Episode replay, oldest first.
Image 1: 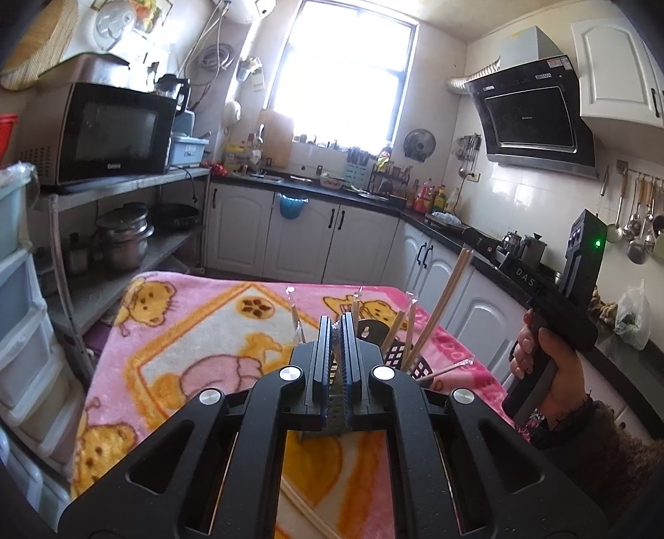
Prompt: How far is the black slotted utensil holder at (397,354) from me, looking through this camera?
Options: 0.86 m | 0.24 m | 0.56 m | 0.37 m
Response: 0.37 m

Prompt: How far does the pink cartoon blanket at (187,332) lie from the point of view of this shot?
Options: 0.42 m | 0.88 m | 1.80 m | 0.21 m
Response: 0.42 m

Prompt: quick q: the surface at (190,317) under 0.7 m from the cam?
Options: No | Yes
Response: Yes

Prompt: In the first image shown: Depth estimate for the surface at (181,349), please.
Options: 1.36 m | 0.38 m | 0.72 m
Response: 0.38 m

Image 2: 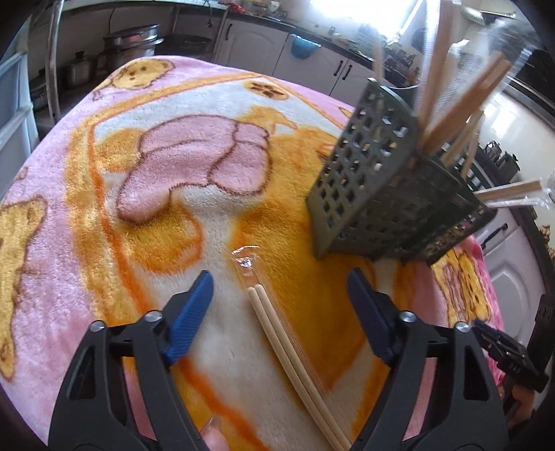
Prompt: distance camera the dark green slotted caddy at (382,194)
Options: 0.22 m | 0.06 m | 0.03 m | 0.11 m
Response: 0.11 m

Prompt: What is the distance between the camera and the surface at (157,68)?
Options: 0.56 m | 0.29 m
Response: 0.29 m

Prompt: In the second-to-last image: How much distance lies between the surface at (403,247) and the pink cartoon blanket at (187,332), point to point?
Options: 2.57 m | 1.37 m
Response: 1.37 m

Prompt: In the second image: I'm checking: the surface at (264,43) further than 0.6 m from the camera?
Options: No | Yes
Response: Yes

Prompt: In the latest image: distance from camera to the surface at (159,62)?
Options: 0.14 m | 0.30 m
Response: 0.30 m

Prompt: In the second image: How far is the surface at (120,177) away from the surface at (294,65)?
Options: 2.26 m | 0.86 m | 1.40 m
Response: 1.40 m

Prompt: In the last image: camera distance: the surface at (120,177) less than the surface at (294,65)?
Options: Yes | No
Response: Yes

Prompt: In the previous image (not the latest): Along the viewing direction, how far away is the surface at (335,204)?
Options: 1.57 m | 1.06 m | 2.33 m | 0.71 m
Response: 1.57 m

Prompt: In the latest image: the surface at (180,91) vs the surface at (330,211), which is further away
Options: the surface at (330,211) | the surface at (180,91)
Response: the surface at (180,91)

